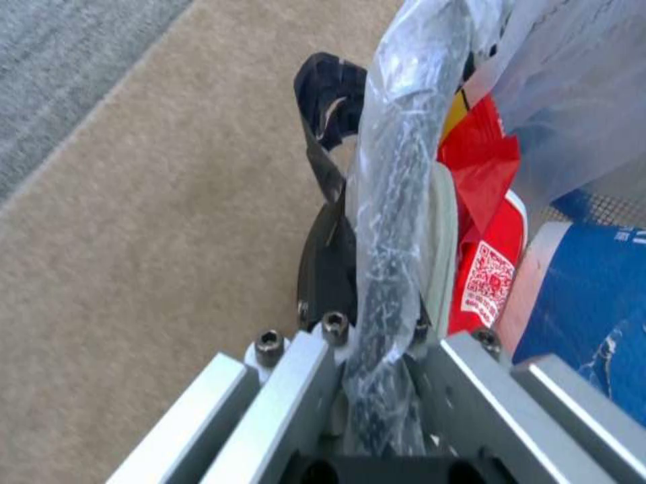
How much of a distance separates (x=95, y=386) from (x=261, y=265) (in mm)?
177

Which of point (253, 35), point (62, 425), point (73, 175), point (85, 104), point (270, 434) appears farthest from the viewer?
point (253, 35)

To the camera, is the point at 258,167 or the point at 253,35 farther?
the point at 253,35

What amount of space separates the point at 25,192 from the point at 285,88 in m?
0.315

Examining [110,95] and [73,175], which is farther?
[110,95]

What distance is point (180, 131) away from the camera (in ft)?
1.331

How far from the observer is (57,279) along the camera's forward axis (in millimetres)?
320

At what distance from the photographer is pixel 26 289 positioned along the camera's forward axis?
311mm

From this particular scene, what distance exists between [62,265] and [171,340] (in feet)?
0.401

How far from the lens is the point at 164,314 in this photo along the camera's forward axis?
33.4 cm

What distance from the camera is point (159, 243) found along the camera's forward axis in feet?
1.164

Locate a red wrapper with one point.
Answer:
(482, 162)

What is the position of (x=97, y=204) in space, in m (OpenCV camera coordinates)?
(-0.241, -0.033, 0.352)

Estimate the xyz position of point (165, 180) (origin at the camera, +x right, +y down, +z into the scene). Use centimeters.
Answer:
(-18.0, -5.6, 38.0)

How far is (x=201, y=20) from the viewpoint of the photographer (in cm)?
47.1

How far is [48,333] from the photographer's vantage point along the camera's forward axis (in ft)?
0.996

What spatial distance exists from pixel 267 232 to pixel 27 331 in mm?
236

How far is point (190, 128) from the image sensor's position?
0.410m
